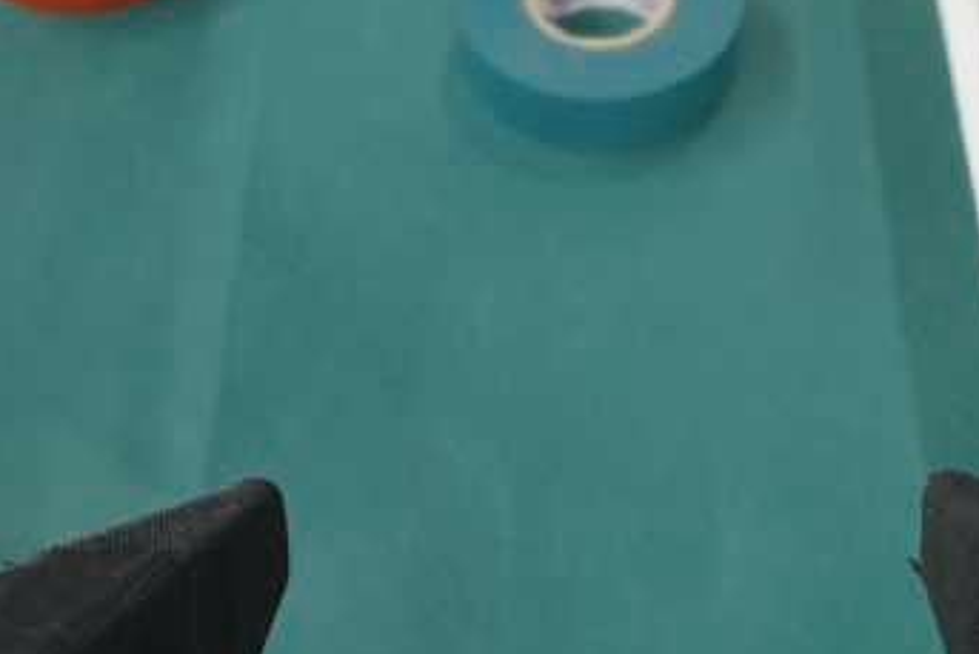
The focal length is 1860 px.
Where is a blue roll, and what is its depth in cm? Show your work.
Pixel: (603, 12)
Opposite edges: (463, 25), (740, 25)
Size in pixels = 740 - 463 = 277 px
Actual size ≈ 6.8 cm
Distance = focal length · actual size / size in pixels = 1860 · 6.8 / 277 = 45.7 cm
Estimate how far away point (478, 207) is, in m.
0.44
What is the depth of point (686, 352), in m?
0.42
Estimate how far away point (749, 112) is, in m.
0.46
